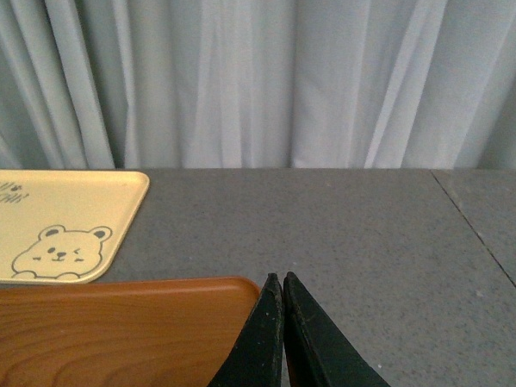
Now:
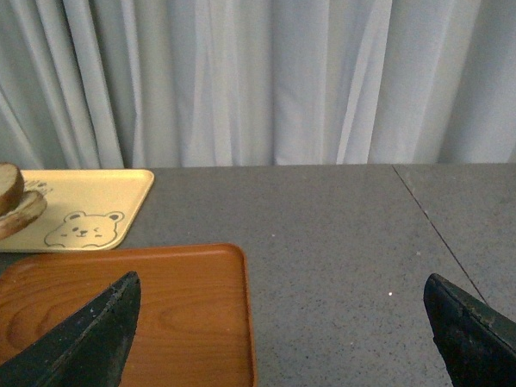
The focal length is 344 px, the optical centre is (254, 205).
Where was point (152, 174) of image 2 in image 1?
[146, 177]
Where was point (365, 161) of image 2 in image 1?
[399, 165]
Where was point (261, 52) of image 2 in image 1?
[282, 31]
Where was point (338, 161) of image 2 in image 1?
[366, 164]
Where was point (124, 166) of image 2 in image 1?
[114, 166]
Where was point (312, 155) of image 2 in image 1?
[337, 158]
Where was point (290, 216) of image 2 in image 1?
[315, 237]
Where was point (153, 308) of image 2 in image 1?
[145, 371]
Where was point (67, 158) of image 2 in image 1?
[47, 155]
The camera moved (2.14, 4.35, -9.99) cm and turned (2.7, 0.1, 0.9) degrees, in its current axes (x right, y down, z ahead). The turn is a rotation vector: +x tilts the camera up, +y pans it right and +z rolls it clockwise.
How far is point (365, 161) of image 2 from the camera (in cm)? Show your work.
In image 1: (399, 165)
Lens distortion: small
Corrected for the turn = (399, 165) rotated by (-2.7, -0.1, -0.9) degrees = (397, 179)
Disparity in x = 397 - 365 = 32 px
Pixels from centre = 397 - 254 = 143 px
Depth = (focal length * move right - pixels from centre * move ahead) / disparity = (344 * 2.14 - 143 * (-9.99)) / 32 = (736.16 - (-1428.57)) / 32 = 2164.73 / 32 = 67.6 cm
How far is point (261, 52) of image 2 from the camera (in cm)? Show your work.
In image 1: (282, 31)
Lens distortion: small
Corrected for the turn = (282, 31) rotated by (-2.7, -0.1, -0.9) degrees = (278, 51)
Disparity in x = 278 - 261 = 17 px
Pixels from centre = 278 - 254 = 24 px
Depth = (focal length * move right - pixels from centre * move ahead) / disparity = (344 * 2.14 - 24 * (-9.99)) / 17 = (736.16 - (-239.76)) / 17 = 975.92 / 17 = 57.4 cm
